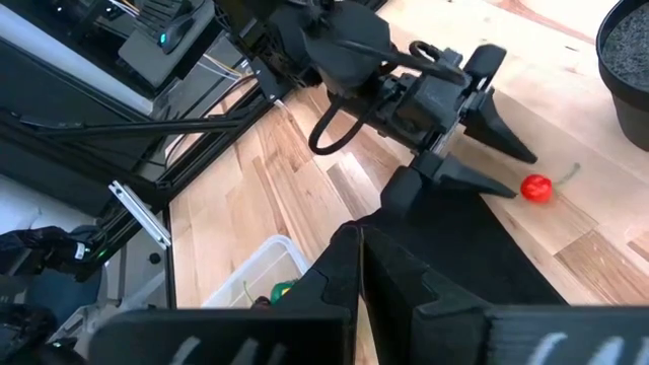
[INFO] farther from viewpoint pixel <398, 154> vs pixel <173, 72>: pixel <173, 72>
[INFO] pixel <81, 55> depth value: 2976 millimeters
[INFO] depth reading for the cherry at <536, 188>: 289 millimeters
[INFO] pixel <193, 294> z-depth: 499 millimeters
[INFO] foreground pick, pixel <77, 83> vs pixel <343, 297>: pixel <343, 297>
